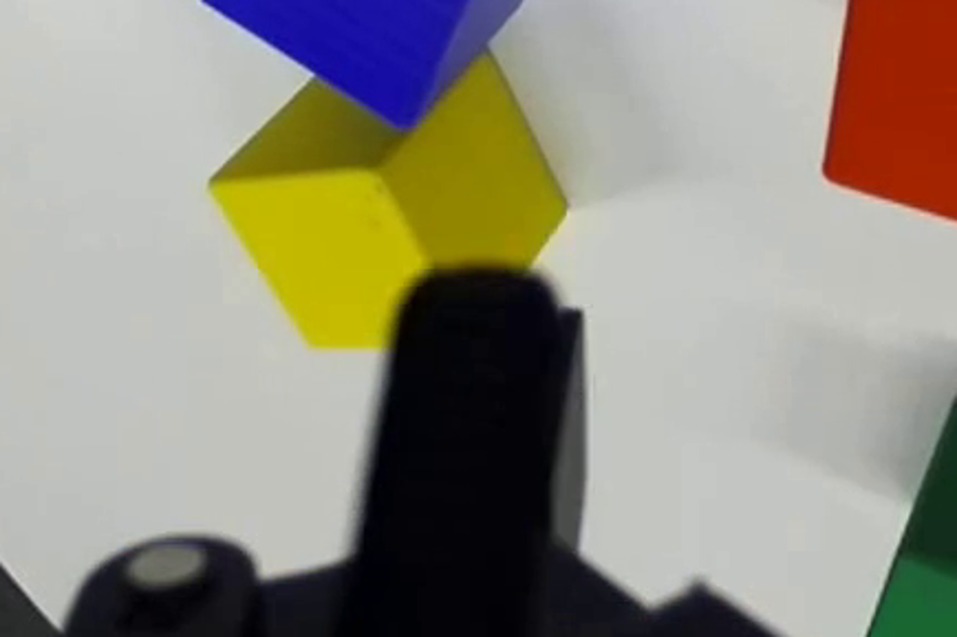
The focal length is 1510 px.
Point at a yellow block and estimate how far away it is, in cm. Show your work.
Location: (358, 199)
Endpoints: (257, 263), (523, 115)
Size in the image = √((523 - 257)² + (263 - 115)²) = 304 px
Physical size ≈ 6.8 cm
Distance = focal length × physical size / size in the image = 1510 × 6.8 / 304 = 33.8 cm
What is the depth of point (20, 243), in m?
0.472
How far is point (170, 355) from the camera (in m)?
0.479
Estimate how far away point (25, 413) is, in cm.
54.1
